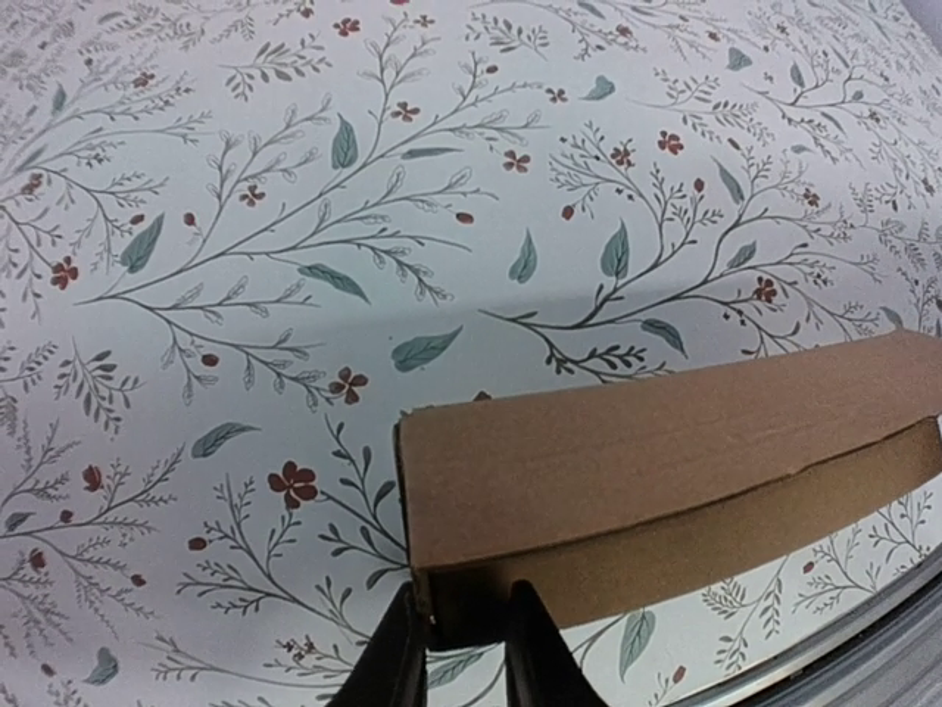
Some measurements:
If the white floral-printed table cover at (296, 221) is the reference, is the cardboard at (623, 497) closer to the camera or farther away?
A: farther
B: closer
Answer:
B
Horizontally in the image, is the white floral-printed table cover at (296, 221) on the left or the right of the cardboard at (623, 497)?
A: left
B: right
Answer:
A
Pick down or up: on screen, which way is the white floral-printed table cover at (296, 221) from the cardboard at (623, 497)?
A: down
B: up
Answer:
B
